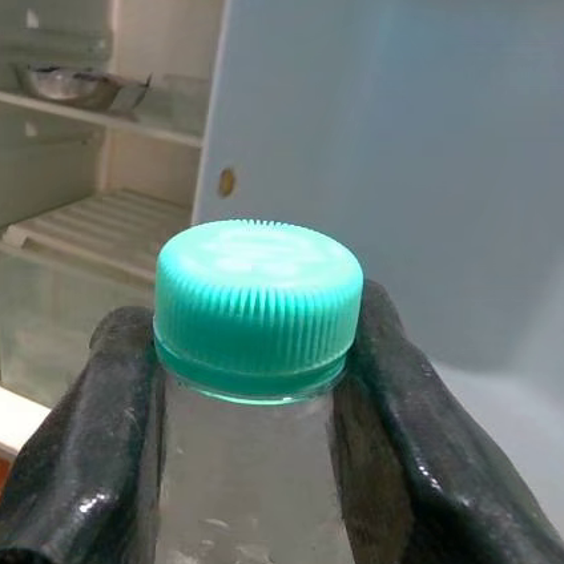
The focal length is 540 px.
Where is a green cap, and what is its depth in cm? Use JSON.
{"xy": [257, 298], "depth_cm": 6.5}
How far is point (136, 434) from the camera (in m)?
0.06
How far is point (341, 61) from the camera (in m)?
0.26
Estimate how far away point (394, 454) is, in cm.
6.0
